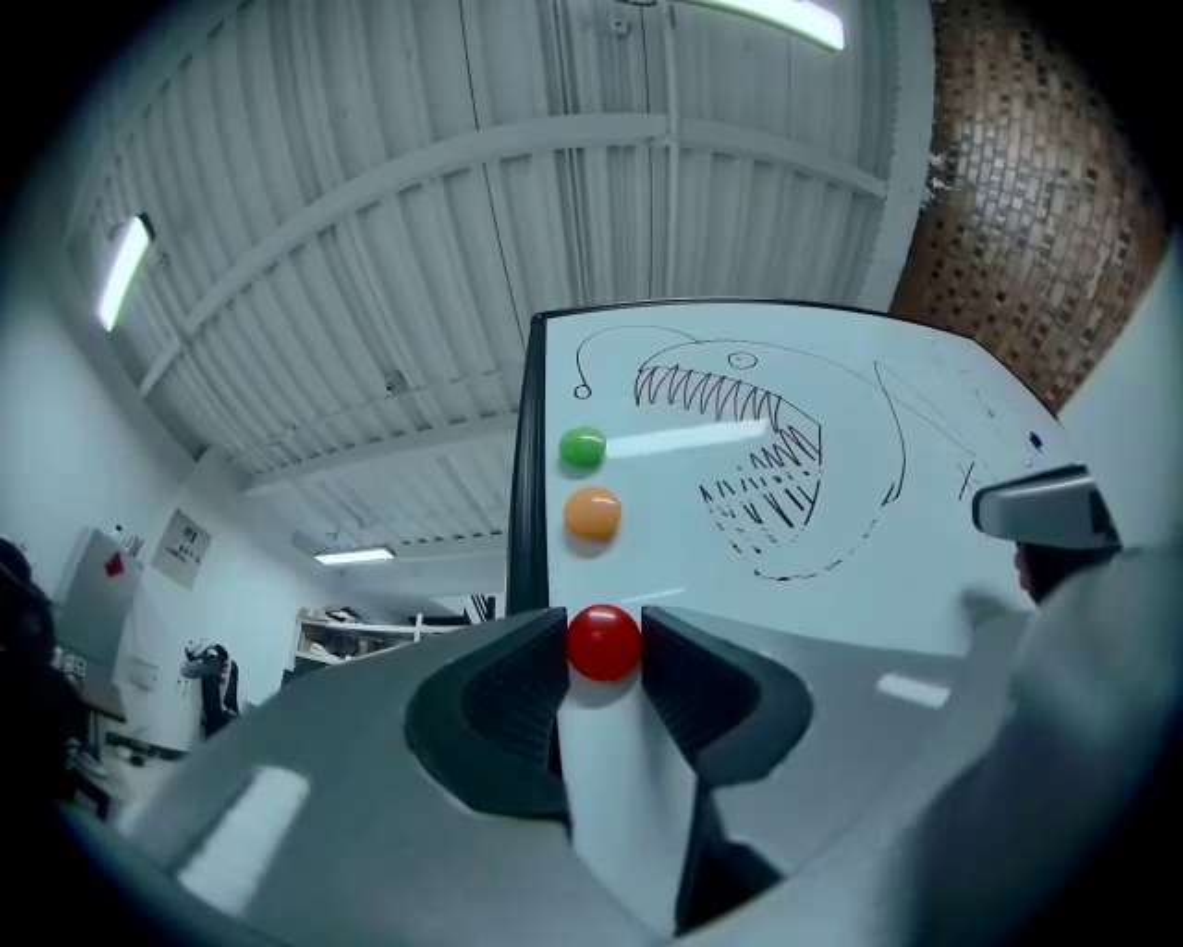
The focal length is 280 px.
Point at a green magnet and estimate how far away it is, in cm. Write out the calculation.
Pixel: (581, 448)
Edge pixels: (559, 446), (605, 446)
Span in the image = 605 - 559 = 46 px
True span ≈ 2.8 cm
Distance from the camera = focal length × true span / span in the image = 280 × 2.8 / 46 = 17.0 cm
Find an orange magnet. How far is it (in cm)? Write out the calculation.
Pixel: (594, 515)
Edge pixels: (564, 515), (620, 515)
Span in the image = 620 - 564 = 56 px
True span ≈ 2.8 cm
Distance from the camera = focal length × true span / span in the image = 280 × 2.8 / 56 = 14.0 cm
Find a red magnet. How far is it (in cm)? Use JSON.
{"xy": [605, 640], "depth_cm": 9.9}
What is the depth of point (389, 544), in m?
2.918
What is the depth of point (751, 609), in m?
0.106
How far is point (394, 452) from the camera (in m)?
1.785
